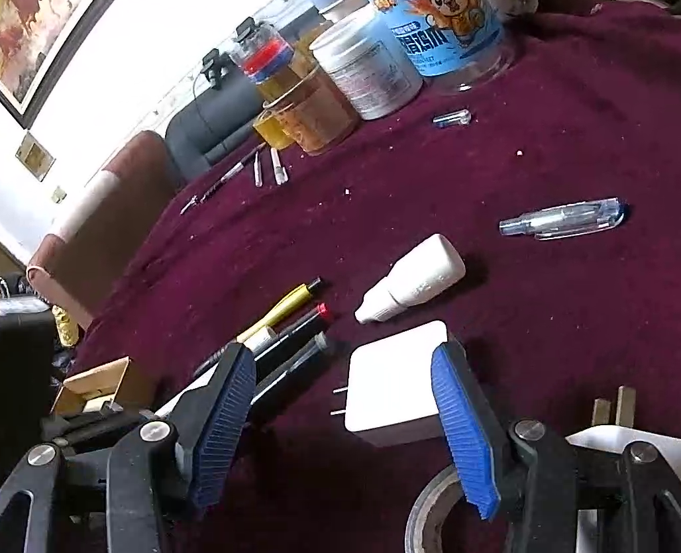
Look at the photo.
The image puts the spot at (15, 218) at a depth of 2414 millimetres.
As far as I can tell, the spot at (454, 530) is 129 millimetres from the camera.
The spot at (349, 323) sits 243 millimetres from the camera.
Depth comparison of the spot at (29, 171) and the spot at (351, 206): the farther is the spot at (29, 171).
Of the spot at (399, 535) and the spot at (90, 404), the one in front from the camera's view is the spot at (399, 535).
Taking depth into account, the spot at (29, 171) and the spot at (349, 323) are 2861 millimetres apart.
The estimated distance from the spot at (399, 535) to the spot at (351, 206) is 251 millimetres.
